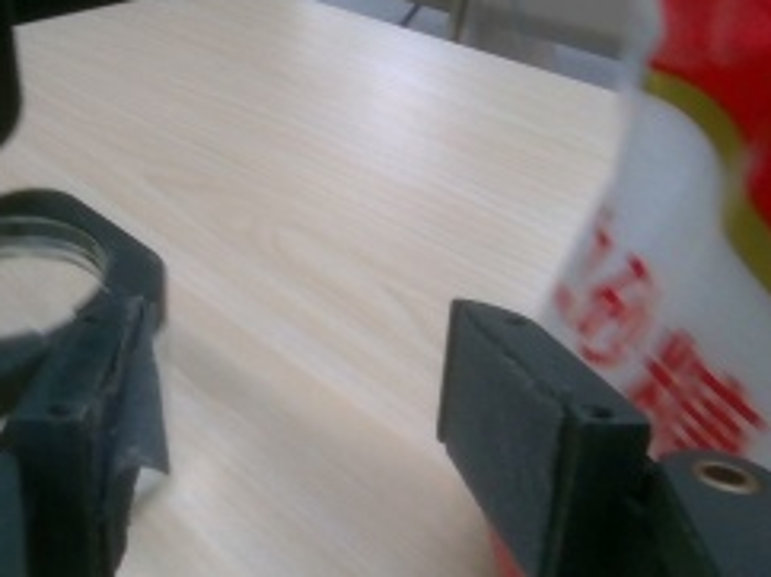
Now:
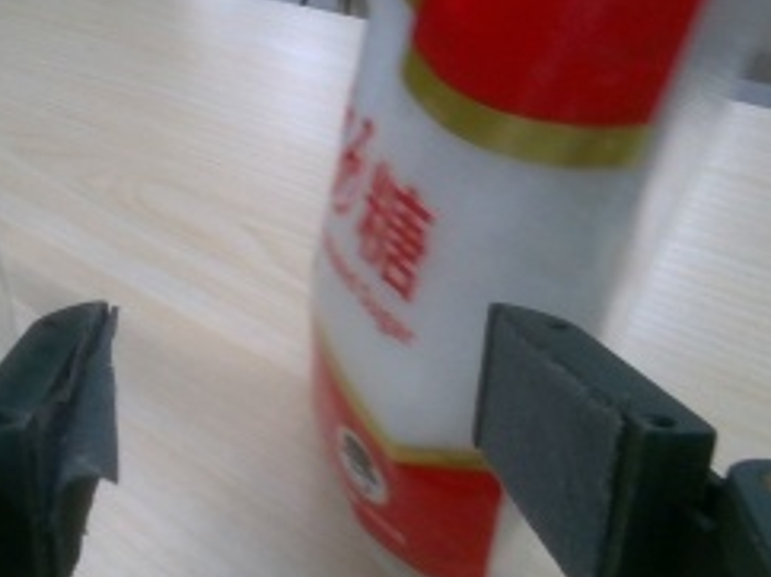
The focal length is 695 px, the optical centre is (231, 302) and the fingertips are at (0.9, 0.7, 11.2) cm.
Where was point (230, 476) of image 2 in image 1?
out of view
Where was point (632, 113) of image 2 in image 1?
out of view
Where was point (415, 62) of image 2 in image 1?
[752, 223]
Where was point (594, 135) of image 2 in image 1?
out of view
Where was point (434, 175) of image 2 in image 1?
out of view
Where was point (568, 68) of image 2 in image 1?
out of view
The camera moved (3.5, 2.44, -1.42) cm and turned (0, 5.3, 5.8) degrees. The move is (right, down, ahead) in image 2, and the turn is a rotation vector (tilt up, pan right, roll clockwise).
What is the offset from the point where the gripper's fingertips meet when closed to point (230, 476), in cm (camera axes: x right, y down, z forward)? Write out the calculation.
Same point in image 1: out of view, so can't triangulate
Estimated depth ≈ 22.2 cm
Right of the camera = (x - centre x) * depth / focal length = (230 - 231) * 22.2 / 695 = 0.0 cm
Down from the camera = (y - centre y) * depth / focal length = (476 - 302) * 22.2 / 695 = 5.6 cm
Offset = (right, down, depth) - fingertips = (0.0, 5.6, 22.2) - (0.9, 0.7, 11.2) = (-0.9, 4.9, 11.0) cm
Between the fingers? no
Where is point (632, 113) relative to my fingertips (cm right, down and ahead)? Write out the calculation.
Same point in image 1: out of view, so can't triangulate
Estimated depth ≈ 10.6 cm
Right of the camera = (x - centre x) * depth / focal length = (632 - 231) * 10.6 / 695 = 6.1 cm
Down from the camera = (y - centre y) * depth / focal length = (113 - 302) * 10.6 / 695 = -2.9 cm
Offset = (right, down, depth) - fingertips = (6.1, -2.9, 10.6) - (0.9, 0.7, 11.2) = (5.2, -3.6, -0.6) cm
Between the fingers? no
